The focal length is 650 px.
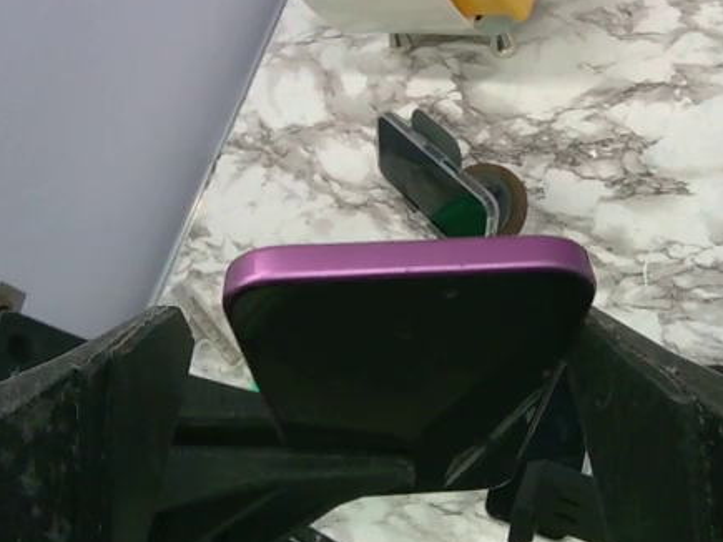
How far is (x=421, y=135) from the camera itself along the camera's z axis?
519 millimetres

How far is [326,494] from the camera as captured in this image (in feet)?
0.65

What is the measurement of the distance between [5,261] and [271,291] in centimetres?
69.9

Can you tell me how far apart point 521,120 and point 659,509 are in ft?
1.82

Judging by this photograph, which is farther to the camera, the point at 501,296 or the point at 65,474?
the point at 501,296

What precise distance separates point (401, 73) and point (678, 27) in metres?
0.28

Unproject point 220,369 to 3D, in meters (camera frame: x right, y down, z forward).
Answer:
(-0.151, 0.105, 0.715)

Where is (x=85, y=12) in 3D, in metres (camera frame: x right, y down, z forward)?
(-0.301, -0.282, 0.709)

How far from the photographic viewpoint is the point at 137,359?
0.12m

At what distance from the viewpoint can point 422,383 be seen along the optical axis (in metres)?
0.15

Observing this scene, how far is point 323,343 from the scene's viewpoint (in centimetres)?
13.4

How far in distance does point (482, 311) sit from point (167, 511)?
0.12m

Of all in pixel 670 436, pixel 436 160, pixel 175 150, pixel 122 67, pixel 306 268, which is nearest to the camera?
pixel 670 436

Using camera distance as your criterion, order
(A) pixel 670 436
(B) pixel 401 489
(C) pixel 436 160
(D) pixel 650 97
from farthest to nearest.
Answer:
(D) pixel 650 97 > (C) pixel 436 160 > (B) pixel 401 489 > (A) pixel 670 436

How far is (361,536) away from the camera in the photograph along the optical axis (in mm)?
582

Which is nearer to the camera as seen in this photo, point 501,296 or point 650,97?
point 501,296

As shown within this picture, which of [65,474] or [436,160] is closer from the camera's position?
[65,474]

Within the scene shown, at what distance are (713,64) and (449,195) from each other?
0.846 ft

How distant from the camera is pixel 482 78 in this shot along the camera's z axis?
64.6 cm

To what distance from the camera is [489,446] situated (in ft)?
0.62

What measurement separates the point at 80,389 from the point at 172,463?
84 millimetres

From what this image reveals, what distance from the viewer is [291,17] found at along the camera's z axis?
832 mm

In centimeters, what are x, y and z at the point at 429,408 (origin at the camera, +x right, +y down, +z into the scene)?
(1.7, 3.4, 16.4)
